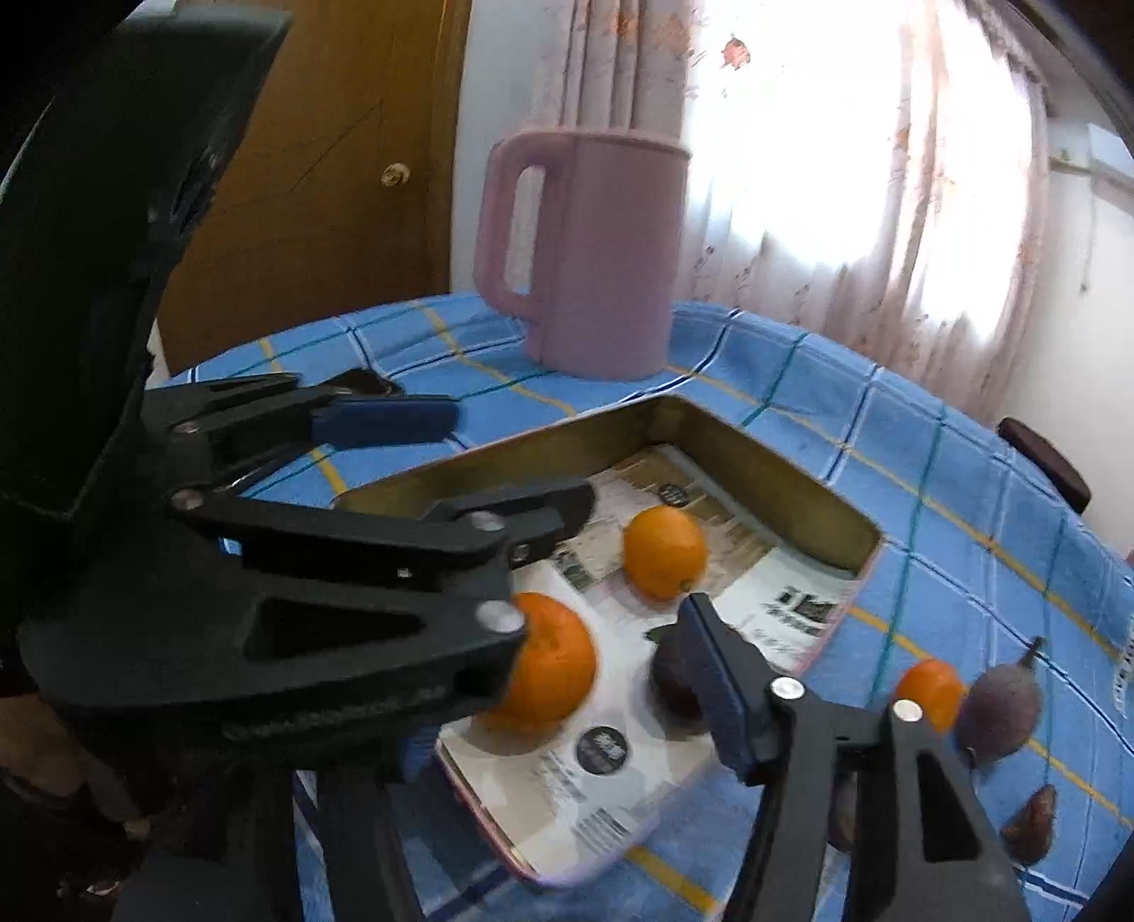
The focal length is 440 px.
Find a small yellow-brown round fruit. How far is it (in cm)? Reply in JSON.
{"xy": [663, 539], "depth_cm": 17.2}
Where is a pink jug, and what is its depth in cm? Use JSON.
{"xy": [596, 308], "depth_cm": 33.2}
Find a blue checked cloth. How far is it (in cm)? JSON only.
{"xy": [801, 391], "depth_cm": 33.6}
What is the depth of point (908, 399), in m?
0.29
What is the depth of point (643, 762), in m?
0.12
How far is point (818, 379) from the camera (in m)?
0.33
